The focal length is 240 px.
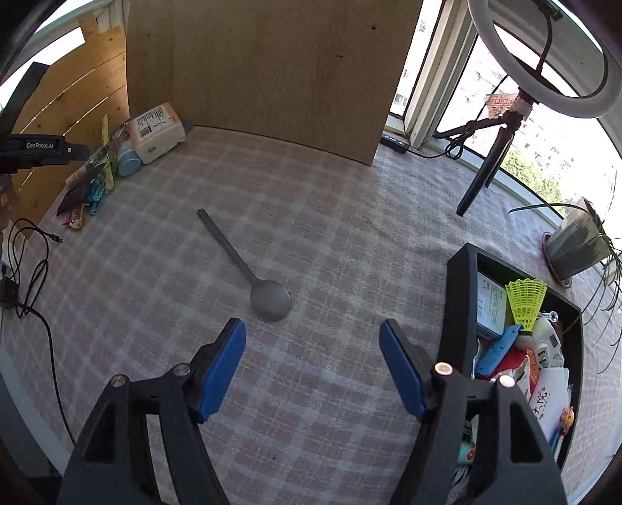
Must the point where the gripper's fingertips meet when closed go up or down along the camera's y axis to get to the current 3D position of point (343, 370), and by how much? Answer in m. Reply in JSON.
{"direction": "down", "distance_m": 0.063}

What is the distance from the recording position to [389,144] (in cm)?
35.6

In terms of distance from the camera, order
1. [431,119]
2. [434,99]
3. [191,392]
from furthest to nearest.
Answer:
[431,119] → [434,99] → [191,392]

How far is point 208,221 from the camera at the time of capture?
252 millimetres

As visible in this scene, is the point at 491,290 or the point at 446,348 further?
the point at 491,290

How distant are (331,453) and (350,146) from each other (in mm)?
370

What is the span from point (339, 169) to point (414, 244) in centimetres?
14.5

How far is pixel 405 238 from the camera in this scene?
0.270 metres

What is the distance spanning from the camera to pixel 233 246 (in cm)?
24.2

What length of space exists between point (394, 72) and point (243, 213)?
260mm

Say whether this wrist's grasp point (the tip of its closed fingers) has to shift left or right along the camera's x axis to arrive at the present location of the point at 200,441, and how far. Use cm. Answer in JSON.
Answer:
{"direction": "left", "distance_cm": 3.2}

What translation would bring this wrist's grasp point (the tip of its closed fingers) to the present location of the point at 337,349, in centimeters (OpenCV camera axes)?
(2.2, 4.5, 7.5)

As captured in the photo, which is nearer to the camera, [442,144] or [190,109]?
[190,109]

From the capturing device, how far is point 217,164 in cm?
30.0

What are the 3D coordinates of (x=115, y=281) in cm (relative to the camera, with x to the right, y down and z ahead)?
(-22.6, 2.6, 20.6)

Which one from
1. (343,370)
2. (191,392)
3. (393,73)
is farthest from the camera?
(393,73)

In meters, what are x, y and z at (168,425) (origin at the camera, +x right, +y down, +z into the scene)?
(-0.041, 0.048, 0.046)

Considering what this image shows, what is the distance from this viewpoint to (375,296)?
9.14 inches

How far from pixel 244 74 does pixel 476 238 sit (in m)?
0.418

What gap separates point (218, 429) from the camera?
6.18 inches

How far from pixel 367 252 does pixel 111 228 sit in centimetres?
33.2

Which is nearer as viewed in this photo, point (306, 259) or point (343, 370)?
point (343, 370)

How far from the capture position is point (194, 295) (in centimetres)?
21.3

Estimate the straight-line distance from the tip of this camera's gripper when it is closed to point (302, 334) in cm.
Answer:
8.5

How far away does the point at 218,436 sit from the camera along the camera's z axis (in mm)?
153

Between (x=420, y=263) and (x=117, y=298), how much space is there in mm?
348

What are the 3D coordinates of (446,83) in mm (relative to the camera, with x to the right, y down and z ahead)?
(206, -269, 249)
